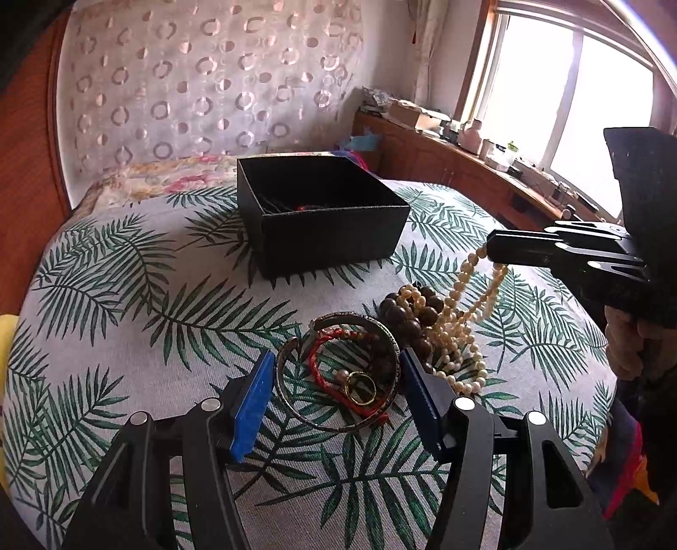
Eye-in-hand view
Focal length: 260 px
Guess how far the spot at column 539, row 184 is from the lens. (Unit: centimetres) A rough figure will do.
about 112 centimetres
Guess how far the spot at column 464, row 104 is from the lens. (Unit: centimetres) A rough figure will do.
about 142 centimetres
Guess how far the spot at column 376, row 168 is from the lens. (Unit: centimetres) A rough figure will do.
about 184 centimetres
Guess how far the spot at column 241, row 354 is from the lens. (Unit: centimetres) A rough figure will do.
about 15 centimetres
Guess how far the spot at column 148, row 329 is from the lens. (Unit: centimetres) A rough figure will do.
about 14 centimetres
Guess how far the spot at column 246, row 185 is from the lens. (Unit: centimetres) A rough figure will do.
about 20 centimetres
